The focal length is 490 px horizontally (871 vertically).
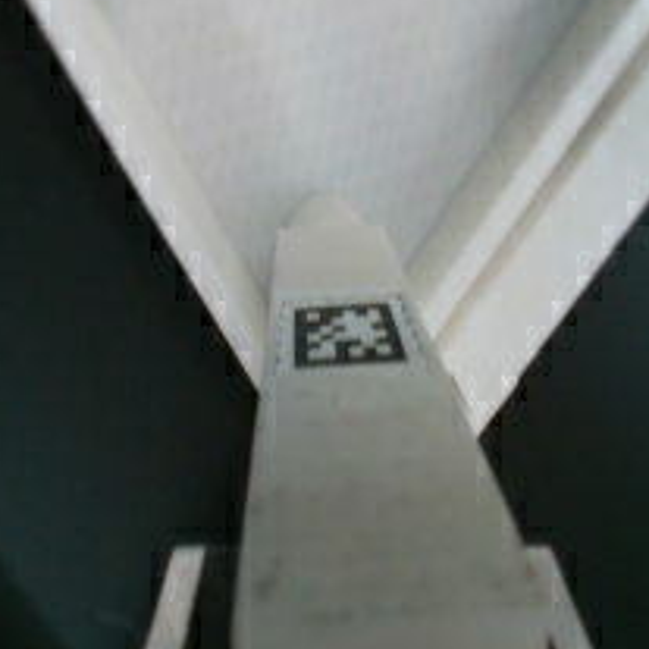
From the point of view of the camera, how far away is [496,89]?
6.60 inches

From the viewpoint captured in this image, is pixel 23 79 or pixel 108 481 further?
pixel 108 481

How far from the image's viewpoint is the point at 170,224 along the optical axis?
14.2cm

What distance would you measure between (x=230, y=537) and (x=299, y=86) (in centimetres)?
9.9

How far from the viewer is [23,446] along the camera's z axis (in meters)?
0.18

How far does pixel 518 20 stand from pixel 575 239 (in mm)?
46

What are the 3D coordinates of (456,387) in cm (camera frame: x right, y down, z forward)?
(4.2, 1.1, 15.7)

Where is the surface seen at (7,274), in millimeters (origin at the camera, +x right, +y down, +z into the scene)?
(-106, -9, 168)

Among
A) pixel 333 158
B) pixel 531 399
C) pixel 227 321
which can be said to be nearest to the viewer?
pixel 227 321

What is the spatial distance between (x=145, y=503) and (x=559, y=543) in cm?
16.5

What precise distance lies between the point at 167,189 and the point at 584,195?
12.4 centimetres

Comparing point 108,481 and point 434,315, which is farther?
point 108,481

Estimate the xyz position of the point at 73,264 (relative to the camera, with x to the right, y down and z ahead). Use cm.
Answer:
(-8.5, -1.1, 16.9)

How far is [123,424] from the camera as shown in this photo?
180 millimetres

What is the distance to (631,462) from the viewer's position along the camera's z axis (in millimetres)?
199

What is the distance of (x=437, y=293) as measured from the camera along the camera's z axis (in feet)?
0.50

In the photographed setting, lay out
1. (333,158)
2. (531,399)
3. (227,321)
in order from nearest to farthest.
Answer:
1. (227,321)
2. (333,158)
3. (531,399)

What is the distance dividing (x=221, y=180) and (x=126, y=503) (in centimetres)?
7.8

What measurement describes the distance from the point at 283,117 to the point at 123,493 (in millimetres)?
98

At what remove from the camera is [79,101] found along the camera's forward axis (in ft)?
0.52

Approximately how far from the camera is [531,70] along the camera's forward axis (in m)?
0.17

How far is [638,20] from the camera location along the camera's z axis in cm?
14.3
